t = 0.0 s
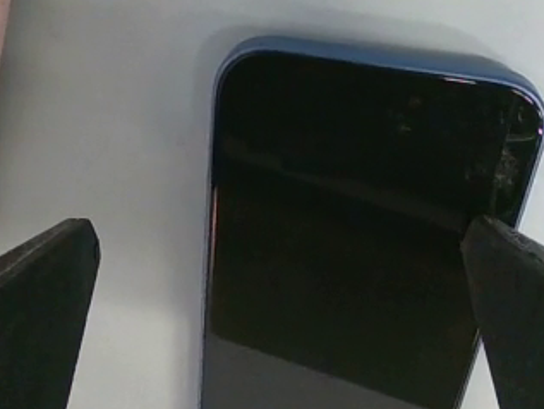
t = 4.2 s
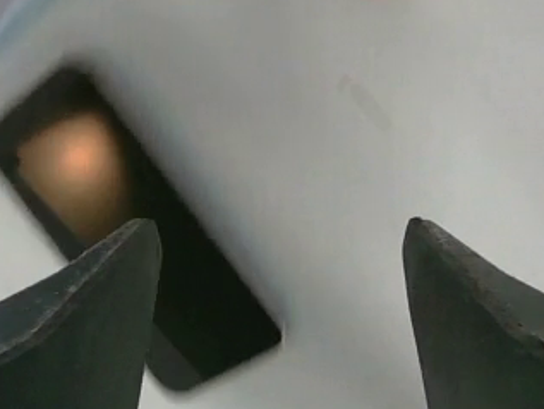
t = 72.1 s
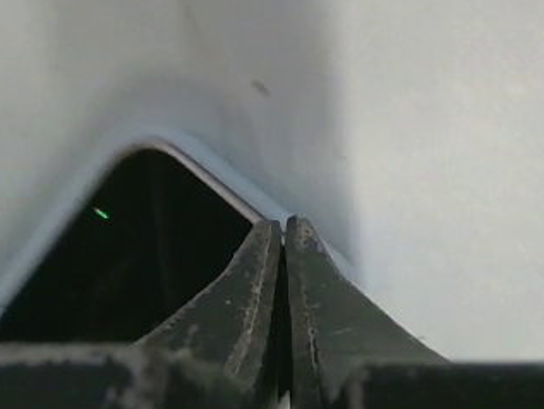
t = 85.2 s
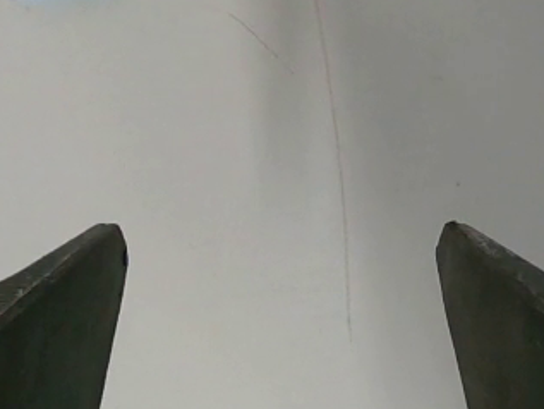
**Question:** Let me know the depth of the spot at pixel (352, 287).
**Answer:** 26.4 cm.

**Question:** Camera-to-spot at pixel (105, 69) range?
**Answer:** 29.9 cm.

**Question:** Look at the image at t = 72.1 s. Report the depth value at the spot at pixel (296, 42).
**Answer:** 15.2 cm.

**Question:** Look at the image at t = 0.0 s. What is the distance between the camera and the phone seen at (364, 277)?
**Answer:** 16.9 cm.

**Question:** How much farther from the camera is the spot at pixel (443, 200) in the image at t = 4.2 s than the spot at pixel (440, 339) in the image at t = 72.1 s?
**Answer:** 9.2 cm.

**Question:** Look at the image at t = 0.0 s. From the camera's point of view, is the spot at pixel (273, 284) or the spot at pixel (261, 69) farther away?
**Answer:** The spot at pixel (273, 284).

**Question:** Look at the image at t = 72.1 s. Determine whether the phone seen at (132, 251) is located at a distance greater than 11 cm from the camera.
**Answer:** Yes.

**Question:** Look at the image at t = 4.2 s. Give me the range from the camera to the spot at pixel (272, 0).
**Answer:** 25.6 cm.

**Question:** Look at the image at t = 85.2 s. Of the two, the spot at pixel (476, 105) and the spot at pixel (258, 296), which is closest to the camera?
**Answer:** The spot at pixel (476, 105).

